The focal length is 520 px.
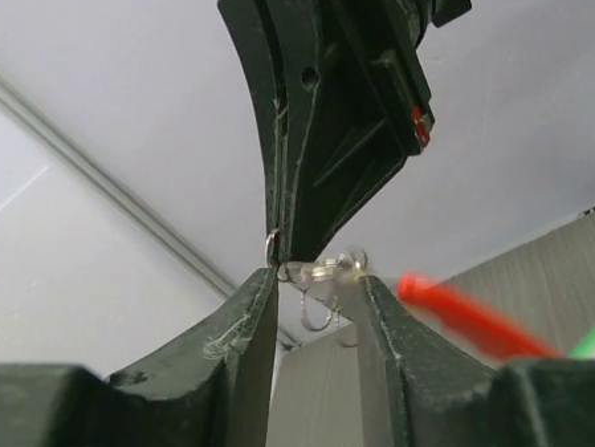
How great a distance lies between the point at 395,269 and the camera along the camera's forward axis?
0.953 metres

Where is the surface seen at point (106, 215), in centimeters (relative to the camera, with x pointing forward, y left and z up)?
(93.2, 33.6, 1.4)

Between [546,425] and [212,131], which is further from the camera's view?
[212,131]

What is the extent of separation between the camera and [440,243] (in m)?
0.900

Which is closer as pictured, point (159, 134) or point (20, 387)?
point (20, 387)

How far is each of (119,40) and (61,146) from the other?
227 mm

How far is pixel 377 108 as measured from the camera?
0.222 meters

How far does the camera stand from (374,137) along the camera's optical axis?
9.00 inches

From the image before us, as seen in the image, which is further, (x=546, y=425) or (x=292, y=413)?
(x=292, y=413)

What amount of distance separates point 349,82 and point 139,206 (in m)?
0.818

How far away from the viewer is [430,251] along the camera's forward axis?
91.4cm

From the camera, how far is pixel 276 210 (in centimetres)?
21.5

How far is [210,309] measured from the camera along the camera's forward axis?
1.012 m

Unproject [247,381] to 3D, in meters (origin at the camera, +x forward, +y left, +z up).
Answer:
(0.088, 0.008, -0.026)

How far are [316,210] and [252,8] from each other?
0.279 feet

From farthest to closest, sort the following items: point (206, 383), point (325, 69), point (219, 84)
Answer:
point (219, 84), point (325, 69), point (206, 383)

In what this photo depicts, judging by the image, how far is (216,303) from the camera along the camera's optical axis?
3.392ft

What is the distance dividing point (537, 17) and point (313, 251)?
0.610 m

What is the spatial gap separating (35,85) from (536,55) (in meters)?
0.779

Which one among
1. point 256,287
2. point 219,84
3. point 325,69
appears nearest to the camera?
point 256,287

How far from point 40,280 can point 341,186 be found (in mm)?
702

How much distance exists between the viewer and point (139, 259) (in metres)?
0.942

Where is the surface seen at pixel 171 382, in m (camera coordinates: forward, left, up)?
(0.071, 0.017, -0.021)
